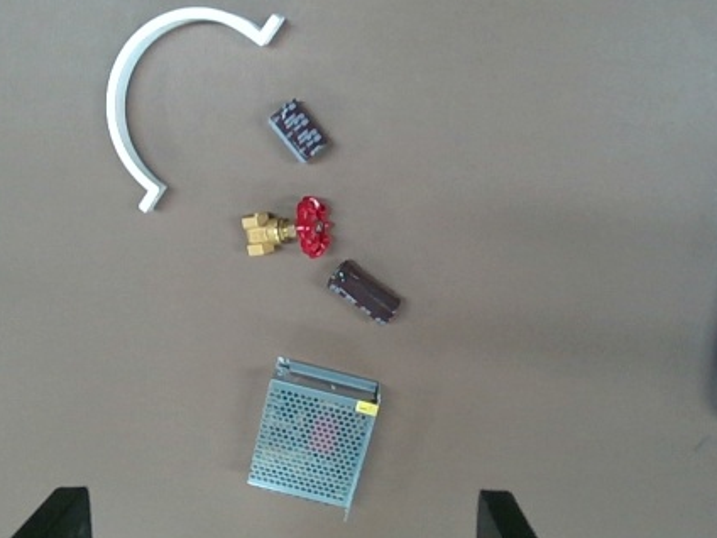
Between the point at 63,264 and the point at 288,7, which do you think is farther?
the point at 63,264

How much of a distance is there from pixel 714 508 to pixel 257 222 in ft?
1.68

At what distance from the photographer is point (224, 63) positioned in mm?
552

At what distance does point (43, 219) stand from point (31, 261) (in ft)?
0.14

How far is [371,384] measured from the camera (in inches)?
24.01

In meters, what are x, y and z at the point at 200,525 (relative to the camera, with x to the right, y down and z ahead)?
(-0.163, 0.263, 0.659)

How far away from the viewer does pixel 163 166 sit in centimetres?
57.4

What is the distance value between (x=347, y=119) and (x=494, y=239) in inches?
6.51

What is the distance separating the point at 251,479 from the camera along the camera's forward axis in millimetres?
609

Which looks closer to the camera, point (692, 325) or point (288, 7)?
point (288, 7)

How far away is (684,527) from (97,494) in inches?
22.98

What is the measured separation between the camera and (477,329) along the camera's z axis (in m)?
0.60

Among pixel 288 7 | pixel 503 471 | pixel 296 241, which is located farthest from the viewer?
pixel 503 471

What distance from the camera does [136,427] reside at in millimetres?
635

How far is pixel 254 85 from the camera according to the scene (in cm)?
55.6

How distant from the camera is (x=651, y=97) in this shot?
21.70 inches

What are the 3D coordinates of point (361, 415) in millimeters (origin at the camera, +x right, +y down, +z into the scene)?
(2, 131, 587)

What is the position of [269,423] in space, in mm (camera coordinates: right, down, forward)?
(-82, 142, 596)

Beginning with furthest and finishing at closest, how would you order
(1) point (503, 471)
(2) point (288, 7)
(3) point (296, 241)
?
(1) point (503, 471), (3) point (296, 241), (2) point (288, 7)

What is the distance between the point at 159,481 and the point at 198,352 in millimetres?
148

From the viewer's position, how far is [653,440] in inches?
24.55

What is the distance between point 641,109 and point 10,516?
72.4cm

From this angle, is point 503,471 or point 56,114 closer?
point 56,114
